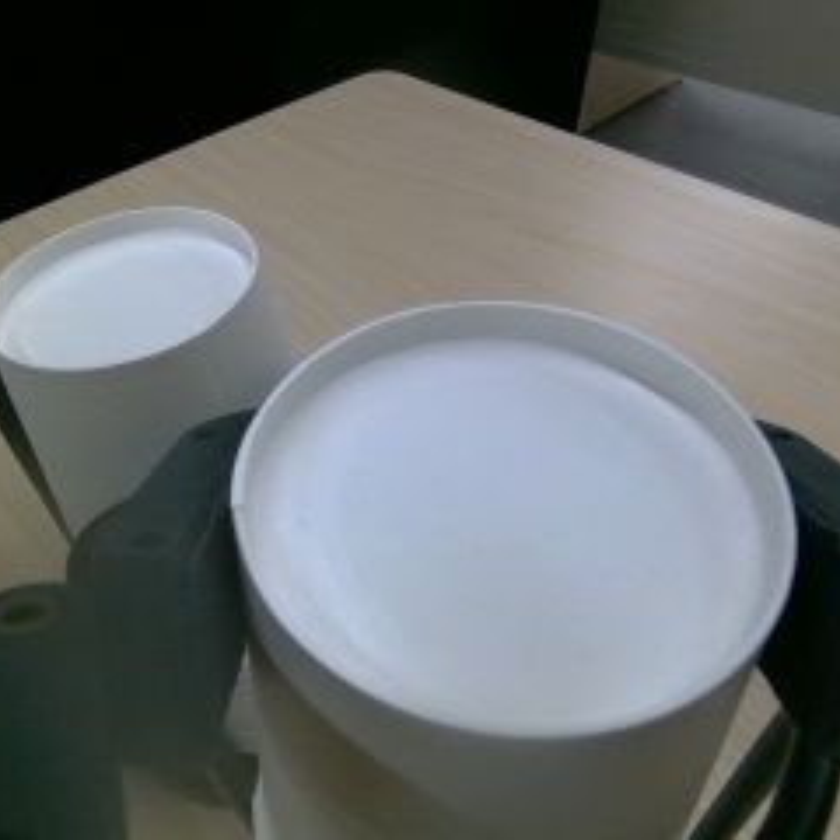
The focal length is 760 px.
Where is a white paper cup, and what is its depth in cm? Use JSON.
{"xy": [131, 320], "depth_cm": 14.0}
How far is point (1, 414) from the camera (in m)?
0.19
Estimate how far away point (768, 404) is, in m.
0.32
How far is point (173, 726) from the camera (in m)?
0.07
